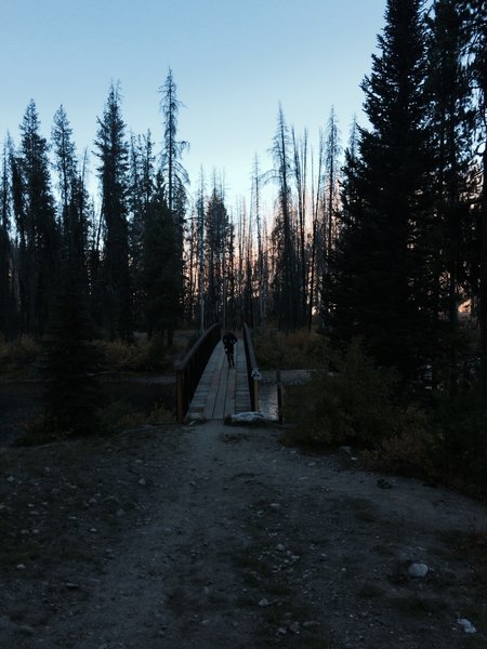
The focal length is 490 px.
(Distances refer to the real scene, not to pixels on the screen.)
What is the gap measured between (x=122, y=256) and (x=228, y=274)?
88.1ft

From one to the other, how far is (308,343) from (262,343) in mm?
2876

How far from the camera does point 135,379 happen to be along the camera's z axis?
2514cm

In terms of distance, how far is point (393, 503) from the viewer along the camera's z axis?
5.98 meters

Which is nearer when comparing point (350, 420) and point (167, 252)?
point (350, 420)

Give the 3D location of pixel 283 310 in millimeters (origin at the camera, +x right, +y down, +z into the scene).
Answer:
(4153, -1422, 51938)

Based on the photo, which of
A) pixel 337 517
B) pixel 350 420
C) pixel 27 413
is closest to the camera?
pixel 337 517

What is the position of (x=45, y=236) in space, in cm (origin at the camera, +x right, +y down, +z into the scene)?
(-1557, -695, 3894)

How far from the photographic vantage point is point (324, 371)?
31.2ft

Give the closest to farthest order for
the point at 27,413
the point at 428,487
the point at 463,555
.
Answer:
the point at 463,555, the point at 428,487, the point at 27,413

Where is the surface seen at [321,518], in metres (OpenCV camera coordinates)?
(0.89, 2.20, 5.60)

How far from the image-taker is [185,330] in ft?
160

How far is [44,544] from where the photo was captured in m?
4.87

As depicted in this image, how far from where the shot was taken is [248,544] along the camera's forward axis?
5.07 m

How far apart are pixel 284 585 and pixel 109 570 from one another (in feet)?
5.28

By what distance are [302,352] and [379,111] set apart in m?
14.6

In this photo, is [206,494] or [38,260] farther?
[38,260]

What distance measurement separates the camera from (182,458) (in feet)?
28.0

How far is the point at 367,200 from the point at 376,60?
4.59 m

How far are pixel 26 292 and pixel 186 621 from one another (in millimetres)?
43074

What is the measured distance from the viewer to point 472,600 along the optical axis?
12.4 feet

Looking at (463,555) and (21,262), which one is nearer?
(463,555)

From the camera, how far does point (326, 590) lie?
13.4 feet
